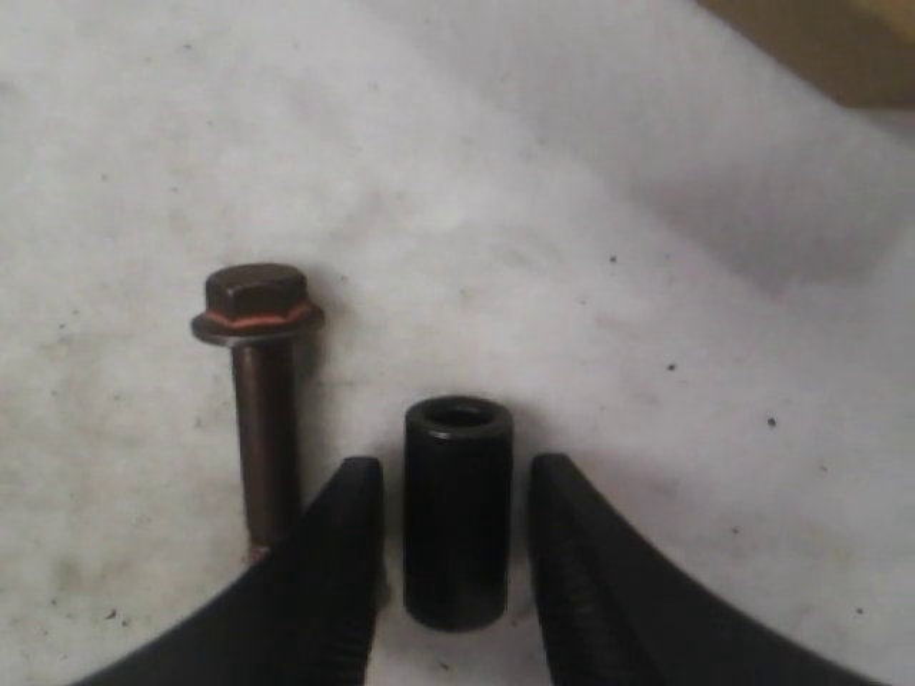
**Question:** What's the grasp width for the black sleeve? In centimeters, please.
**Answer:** 1.8 centimetres.

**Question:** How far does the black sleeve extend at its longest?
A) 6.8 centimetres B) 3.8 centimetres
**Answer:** B) 3.8 centimetres

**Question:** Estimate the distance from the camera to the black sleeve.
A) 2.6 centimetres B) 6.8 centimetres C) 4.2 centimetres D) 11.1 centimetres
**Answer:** D) 11.1 centimetres

